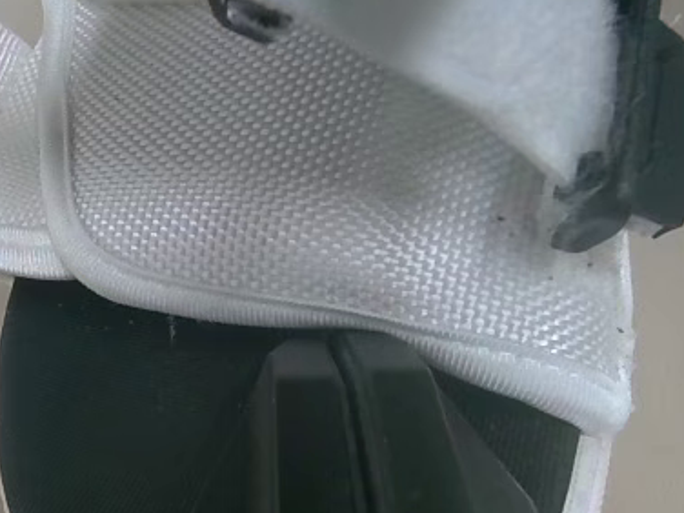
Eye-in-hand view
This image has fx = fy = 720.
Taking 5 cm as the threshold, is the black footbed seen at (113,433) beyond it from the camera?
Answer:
yes
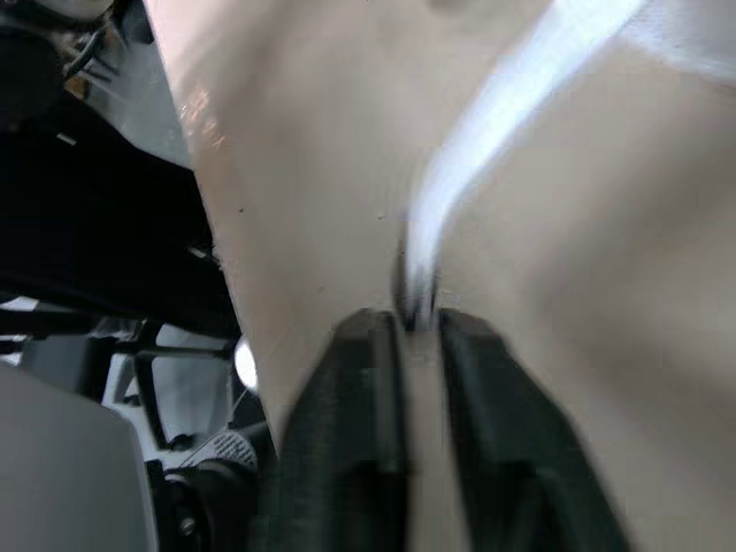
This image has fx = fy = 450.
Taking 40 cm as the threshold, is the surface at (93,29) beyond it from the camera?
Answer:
no
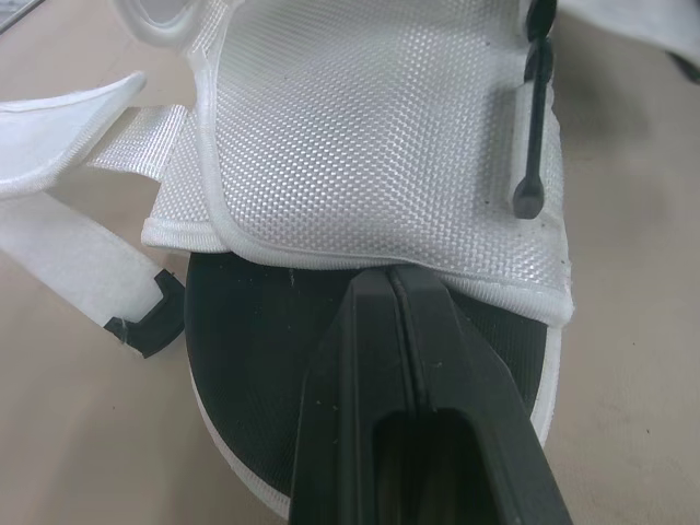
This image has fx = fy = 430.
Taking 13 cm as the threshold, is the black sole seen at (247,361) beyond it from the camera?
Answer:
no
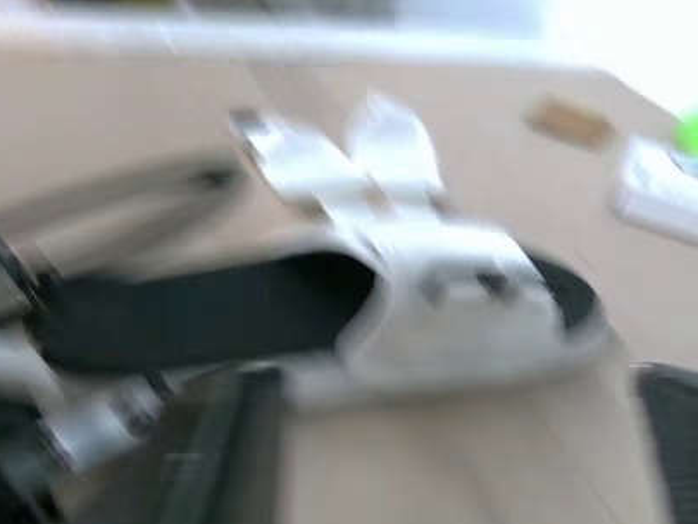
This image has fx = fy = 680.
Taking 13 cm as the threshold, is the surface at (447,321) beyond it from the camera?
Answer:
yes
